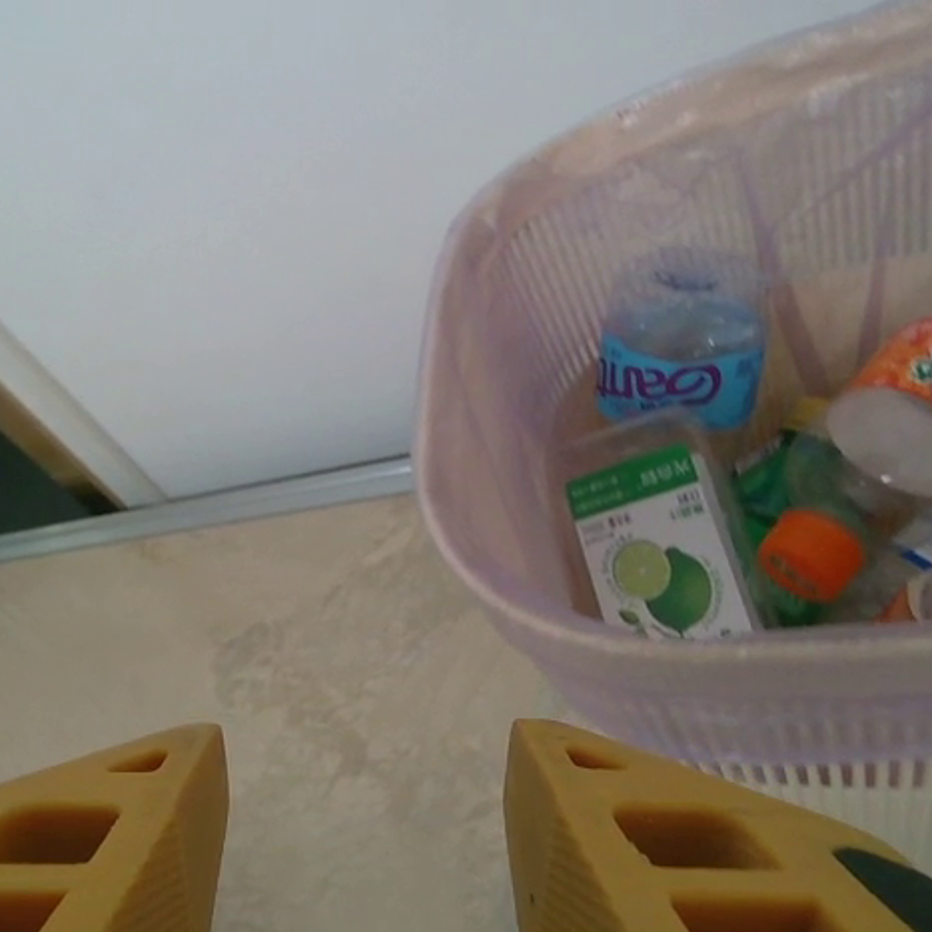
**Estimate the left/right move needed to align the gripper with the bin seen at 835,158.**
181 mm to the right.

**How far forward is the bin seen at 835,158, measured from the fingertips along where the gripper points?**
261 mm.

